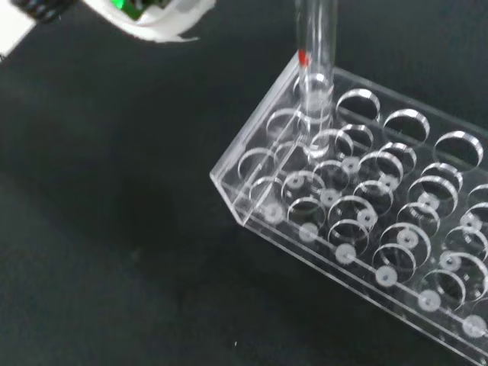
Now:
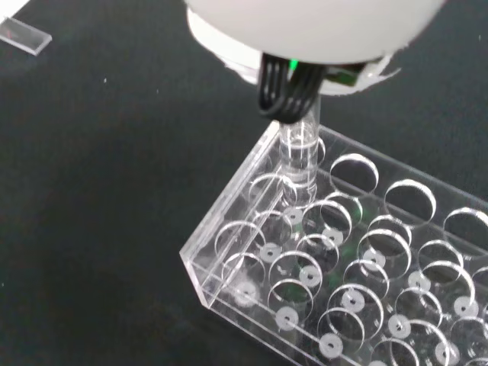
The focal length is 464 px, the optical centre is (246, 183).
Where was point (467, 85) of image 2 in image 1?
out of view
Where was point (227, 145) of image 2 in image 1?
[261, 86]
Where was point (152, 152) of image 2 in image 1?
[196, 94]
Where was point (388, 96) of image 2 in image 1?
[415, 33]
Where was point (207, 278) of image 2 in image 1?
[237, 198]
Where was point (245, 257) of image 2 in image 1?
[274, 183]
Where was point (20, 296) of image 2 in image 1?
[95, 214]
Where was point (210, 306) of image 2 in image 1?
[244, 224]
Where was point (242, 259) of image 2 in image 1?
[271, 185]
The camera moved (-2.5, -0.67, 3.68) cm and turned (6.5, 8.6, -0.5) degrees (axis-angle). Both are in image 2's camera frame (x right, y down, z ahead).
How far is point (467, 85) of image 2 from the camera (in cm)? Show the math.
In image 1: out of view, so can't triangulate
Depth ≈ 29.3 cm
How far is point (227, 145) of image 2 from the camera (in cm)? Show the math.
In image 1: (261, 86)
Lens distortion: small
Corrected for the turn = (261, 86) rotated by (-6.5, -8.6, 0.5) degrees = (192, 139)
Disparity in x = 192 - 227 = -35 px
Pixels from centre = 192 - 246 = -54 px
Depth = (focal length · move right - pixels from centre · move ahead) / disparity = (464 · (-2.5) - (-54) · 3.68) / (-35) = (-1160 - (-198.72)) / (-35) = -961.28 / (-35) = 27.5 cm
